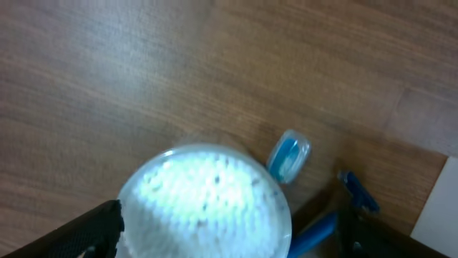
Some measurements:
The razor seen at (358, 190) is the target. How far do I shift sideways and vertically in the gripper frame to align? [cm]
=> right: 10.3cm, then down: 5.2cm
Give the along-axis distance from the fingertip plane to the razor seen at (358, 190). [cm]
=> 7.3cm
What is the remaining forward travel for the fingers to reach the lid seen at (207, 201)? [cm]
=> 0.8cm
